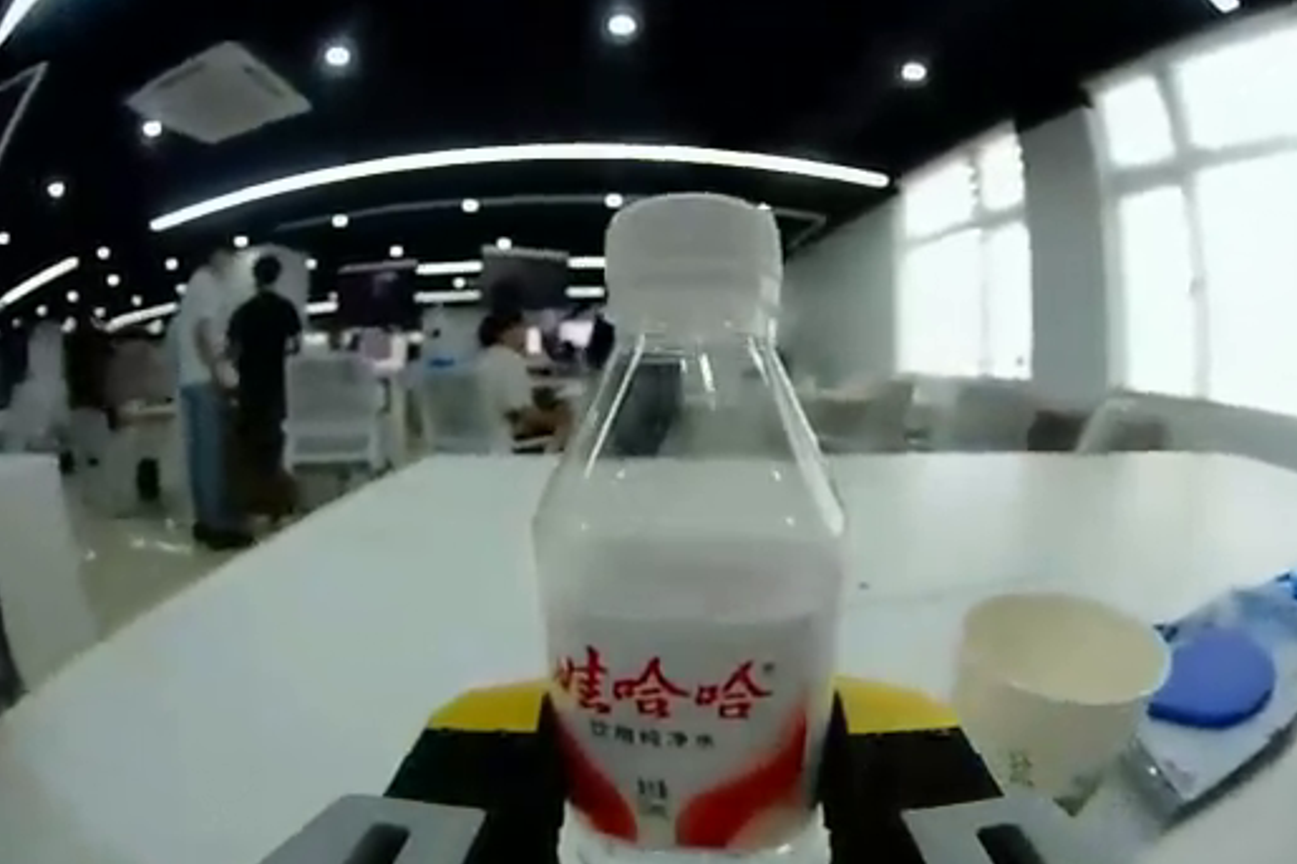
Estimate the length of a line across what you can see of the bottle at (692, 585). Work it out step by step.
Physical size ~ 4.6 cm
Edges: (540, 585), (839, 585)
Size in pixels = 839 - 540 = 299 px
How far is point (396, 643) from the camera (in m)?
0.253
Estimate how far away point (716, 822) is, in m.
0.075
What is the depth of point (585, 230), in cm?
541.3
